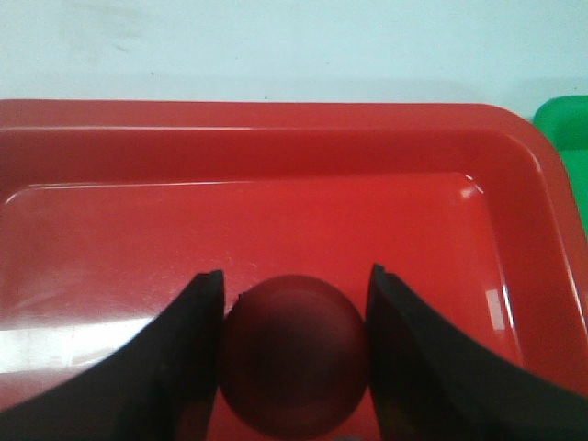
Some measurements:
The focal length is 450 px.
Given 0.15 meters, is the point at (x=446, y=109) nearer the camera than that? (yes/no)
no
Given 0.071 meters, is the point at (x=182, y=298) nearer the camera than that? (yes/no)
no
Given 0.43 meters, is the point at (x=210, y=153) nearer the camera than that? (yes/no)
yes
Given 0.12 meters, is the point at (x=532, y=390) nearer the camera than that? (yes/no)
yes
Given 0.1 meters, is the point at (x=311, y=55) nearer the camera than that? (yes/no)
no
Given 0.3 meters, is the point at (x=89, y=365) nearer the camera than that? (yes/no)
yes
